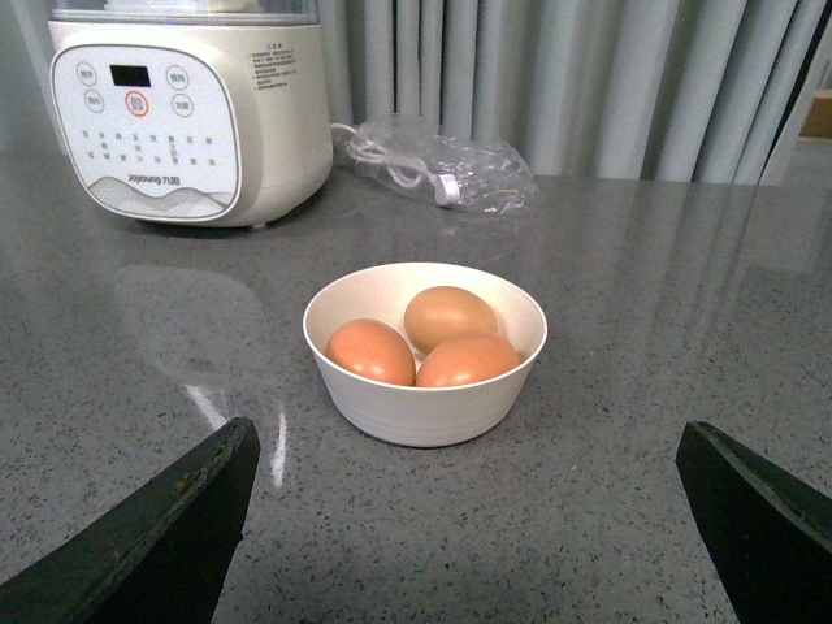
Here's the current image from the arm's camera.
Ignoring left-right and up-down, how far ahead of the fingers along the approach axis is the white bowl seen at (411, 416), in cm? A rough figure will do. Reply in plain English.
9 centimetres or so.

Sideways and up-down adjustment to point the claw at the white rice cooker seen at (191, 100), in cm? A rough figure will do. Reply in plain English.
That's 17 centimetres left and 2 centimetres up.

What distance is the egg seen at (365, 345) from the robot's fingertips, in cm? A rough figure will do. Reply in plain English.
I estimate 15 centimetres.

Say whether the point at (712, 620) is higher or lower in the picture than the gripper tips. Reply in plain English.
The point at (712, 620) is lower in the picture.

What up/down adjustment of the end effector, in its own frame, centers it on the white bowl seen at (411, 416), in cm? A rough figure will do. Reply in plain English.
It's 8 centimetres down.

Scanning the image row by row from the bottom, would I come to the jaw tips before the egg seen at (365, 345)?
Yes.

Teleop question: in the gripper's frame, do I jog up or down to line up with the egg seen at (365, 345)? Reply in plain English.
You'd move down.

